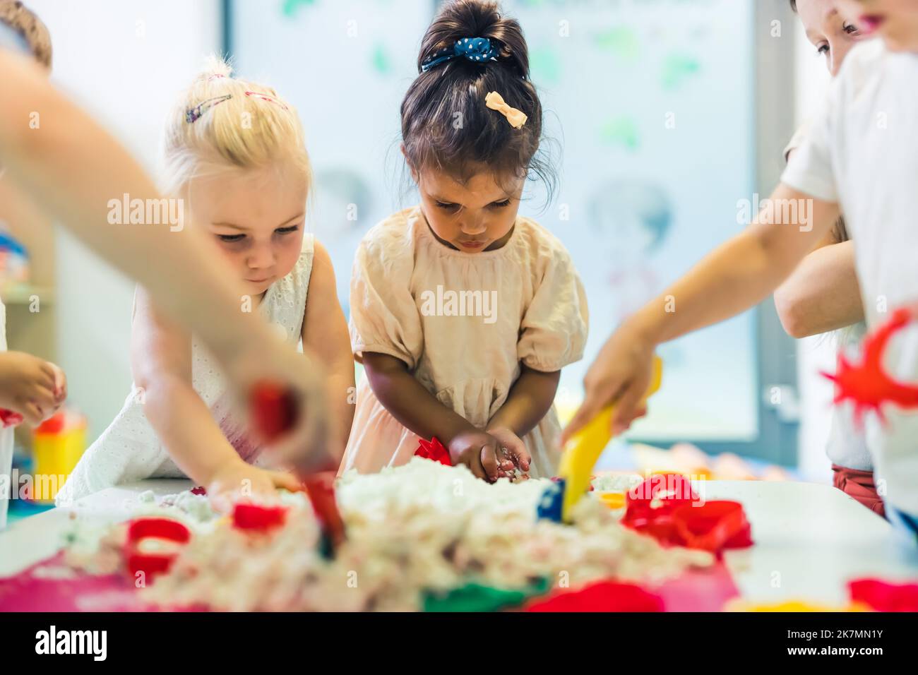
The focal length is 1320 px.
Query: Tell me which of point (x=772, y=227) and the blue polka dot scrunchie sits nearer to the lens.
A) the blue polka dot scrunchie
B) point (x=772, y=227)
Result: B)
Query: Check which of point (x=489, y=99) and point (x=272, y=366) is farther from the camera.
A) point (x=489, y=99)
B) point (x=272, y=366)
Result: A)
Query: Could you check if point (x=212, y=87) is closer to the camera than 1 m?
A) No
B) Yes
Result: A)
